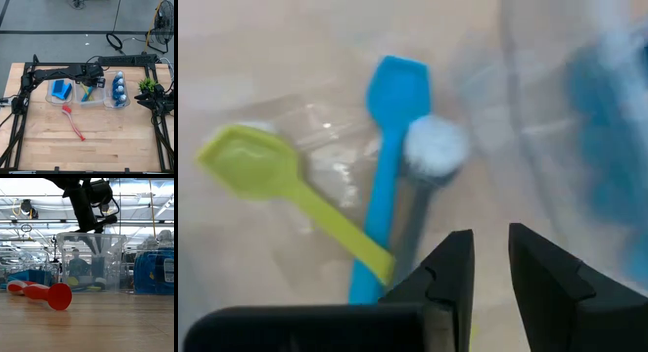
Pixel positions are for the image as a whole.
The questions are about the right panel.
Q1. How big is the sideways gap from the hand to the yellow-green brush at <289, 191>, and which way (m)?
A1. Left by 0.111 m.

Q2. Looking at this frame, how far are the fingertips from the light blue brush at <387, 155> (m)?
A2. Approx. 0.120 m.

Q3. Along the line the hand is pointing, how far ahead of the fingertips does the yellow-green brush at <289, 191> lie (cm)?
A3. Approx. 7.7 cm.

